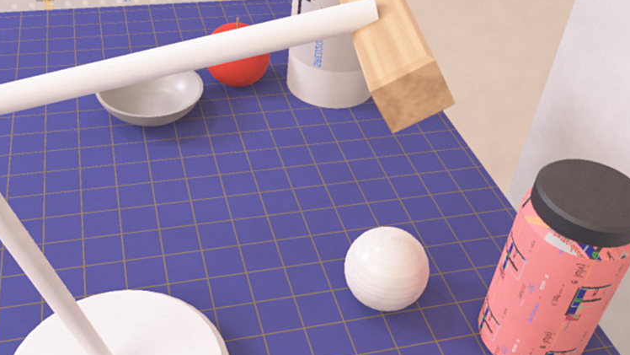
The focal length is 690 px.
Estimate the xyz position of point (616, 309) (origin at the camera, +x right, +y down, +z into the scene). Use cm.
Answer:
(41.8, 18.3, 97.9)

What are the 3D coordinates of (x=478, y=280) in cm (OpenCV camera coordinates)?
(12.0, 7.5, 51.2)

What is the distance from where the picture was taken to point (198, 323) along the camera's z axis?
0.44 metres

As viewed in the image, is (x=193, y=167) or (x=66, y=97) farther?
(x=193, y=167)

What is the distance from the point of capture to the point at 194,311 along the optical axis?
0.44m

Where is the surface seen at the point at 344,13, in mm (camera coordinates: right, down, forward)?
(12, -63, 270)

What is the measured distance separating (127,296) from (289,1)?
497 millimetres

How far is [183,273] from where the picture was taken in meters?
0.49

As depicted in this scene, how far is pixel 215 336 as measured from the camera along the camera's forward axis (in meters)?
0.43

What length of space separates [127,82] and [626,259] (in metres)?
0.28

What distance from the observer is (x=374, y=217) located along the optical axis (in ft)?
1.82

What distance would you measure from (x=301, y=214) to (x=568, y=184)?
0.22 metres

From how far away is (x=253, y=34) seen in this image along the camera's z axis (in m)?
0.27

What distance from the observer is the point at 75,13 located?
77.3cm

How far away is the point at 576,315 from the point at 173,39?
1.676ft

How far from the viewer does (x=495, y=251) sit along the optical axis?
537mm

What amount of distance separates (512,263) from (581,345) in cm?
7.2

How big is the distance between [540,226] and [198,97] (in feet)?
1.11

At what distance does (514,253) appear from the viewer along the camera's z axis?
1.357 ft
